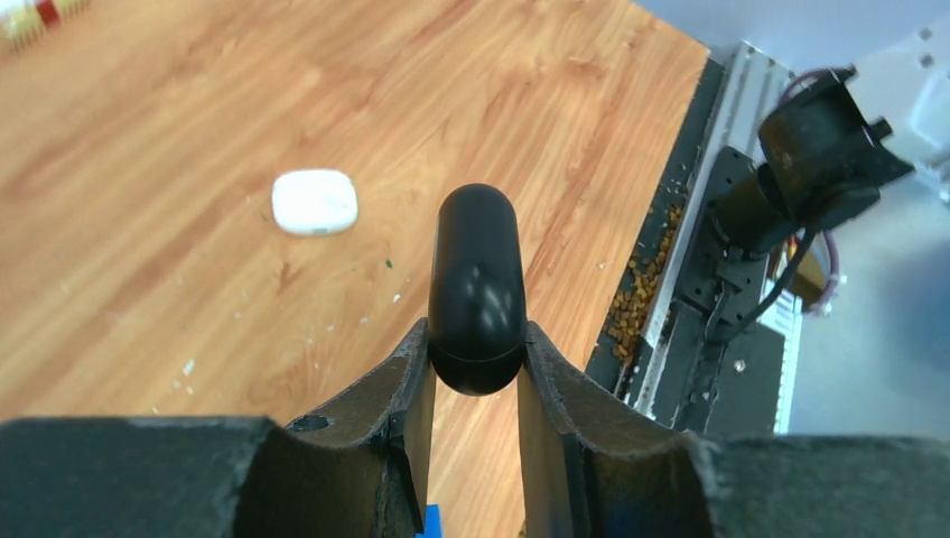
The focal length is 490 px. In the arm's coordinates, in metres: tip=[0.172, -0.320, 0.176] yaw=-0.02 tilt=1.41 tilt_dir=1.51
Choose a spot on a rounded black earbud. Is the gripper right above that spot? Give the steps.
Rounded black earbud: at (476, 290)
Where the gripper would land: (479, 330)
Error right in the picture ≈ -0.009 m
Error up in the picture ≈ -0.003 m
Picture right, in the arm's axes = (cos(yaw), sin(yaw)) = (cos(-0.02), sin(-0.02)) = (1.000, -0.020)
Picture up, in the arm's axes = (-sin(yaw), cos(yaw)) = (0.020, 1.000)
Move = error right · picture right + error up · picture up = -0.009 · (1.000, -0.020) + (-0.003) · (0.020, 1.000) = (-0.009, -0.003) m
Goal = tip + move = (0.172, -0.320) + (-0.009, -0.003) = (0.163, -0.323) m
Distance to move = √((-0.009)² + (-0.003)²) = 0.009 m
Lined up (within 0.02 m)? 0.009 < 0.02, so yes
